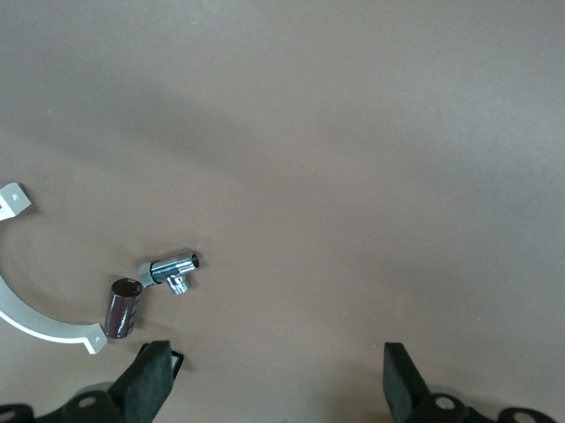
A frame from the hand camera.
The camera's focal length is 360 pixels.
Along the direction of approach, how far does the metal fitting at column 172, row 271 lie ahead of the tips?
0.191 metres.
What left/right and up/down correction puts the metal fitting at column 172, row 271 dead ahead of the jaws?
0.116 metres left and 0.001 metres up.
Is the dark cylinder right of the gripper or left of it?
Left.
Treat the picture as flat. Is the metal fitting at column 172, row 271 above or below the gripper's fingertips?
Above.
